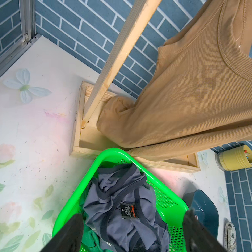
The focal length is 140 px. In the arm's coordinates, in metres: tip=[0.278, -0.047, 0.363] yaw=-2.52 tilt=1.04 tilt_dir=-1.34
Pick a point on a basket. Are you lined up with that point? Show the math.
Basket: at (107, 152)
Spot straight below the gripper: (63, 211)
Error right in the image ≈ 0.086 m
Error up in the image ≈ 0.133 m
Image right, in the arm's axes = (cos(yaw), sin(yaw)) = (cos(-2.52), sin(-2.52)) = (-0.813, -0.582)
Image up, in the arm's axes = (-sin(yaw), cos(yaw)) = (0.582, -0.813)
Move = error right · image right + error up · image up = 0.086 · (-0.813, -0.582) + 0.133 · (0.582, -0.813) = (0.007, -0.158) m
Target = tip + move = (0.278, -0.047) + (0.007, -0.158) = (0.285, -0.205) m
Length of the move = √(0.007² + (-0.158)²) = 0.158 m
Lined up (within 0.02 m)? 0.158 ≥ 0.02, so no
